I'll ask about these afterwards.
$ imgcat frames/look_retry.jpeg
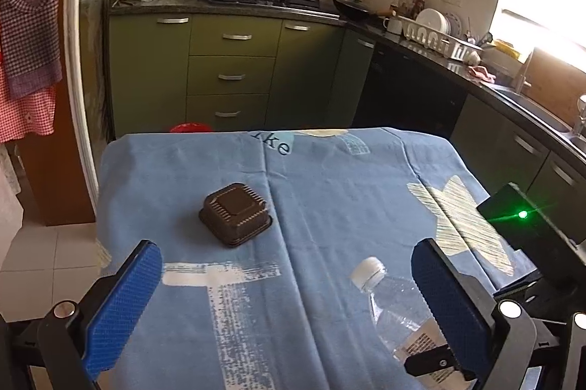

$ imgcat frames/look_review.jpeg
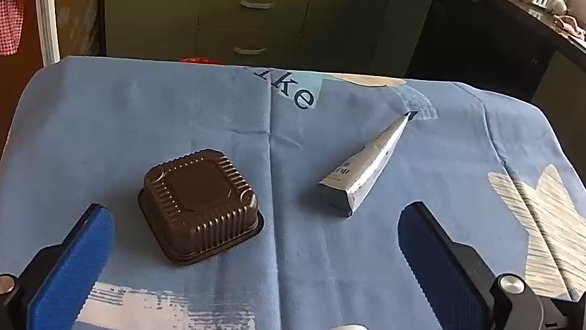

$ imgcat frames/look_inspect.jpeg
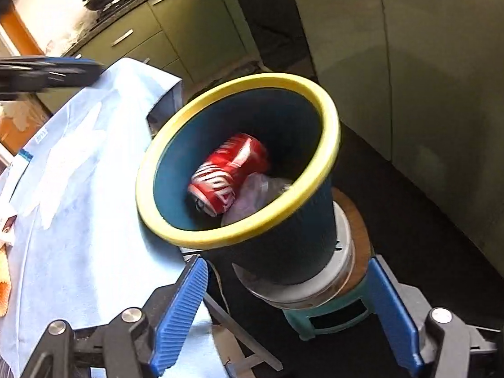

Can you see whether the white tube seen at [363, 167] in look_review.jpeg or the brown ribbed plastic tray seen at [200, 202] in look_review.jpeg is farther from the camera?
the white tube
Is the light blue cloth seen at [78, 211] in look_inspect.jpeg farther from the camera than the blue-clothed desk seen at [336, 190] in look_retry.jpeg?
no
